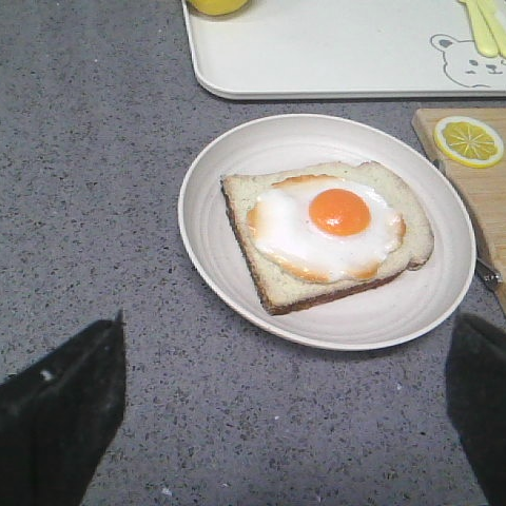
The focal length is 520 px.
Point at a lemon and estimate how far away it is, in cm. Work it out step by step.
Pixel: (467, 139)
Edges: (434, 127), (502, 154)
Span in pixels = sqrt((502 - 434)^2 + (154 - 127)^2) = 73 px
Real span: about 5.9 cm
Depth = focal length * real span / span in pixels = 520 * 5.9 / 73 = 42.0 cm
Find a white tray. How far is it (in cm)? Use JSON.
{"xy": [279, 47], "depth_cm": 49.9}
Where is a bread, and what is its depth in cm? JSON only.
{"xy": [285, 294], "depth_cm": 30.8}
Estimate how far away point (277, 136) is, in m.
0.40
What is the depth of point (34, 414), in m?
0.07
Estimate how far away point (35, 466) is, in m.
0.07
